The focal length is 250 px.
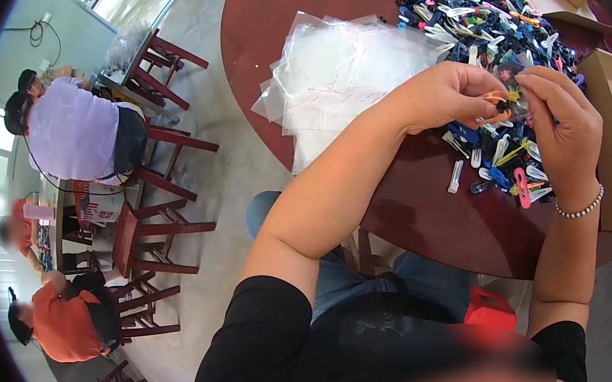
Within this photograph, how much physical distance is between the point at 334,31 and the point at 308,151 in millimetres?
205

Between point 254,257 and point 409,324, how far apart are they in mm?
197

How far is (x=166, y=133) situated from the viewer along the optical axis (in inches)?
50.51

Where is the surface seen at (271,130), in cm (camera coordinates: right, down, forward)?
(-5.3, -9.0, 37.1)

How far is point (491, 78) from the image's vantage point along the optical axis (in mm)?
197

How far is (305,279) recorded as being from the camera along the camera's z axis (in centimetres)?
29.1

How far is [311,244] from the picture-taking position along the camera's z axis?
0.954ft

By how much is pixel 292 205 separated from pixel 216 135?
1.344 m

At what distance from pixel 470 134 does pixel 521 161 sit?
0.090 meters

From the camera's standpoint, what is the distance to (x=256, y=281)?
263 millimetres

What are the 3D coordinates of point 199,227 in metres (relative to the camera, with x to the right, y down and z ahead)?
(-0.574, 0.190, 1.259)

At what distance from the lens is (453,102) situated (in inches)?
7.86

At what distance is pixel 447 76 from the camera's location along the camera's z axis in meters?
0.200

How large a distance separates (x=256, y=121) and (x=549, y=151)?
0.381m

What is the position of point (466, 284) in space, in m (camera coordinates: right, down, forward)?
(0.363, 0.227, 0.477)

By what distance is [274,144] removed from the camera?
0.370m

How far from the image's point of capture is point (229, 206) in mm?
1353
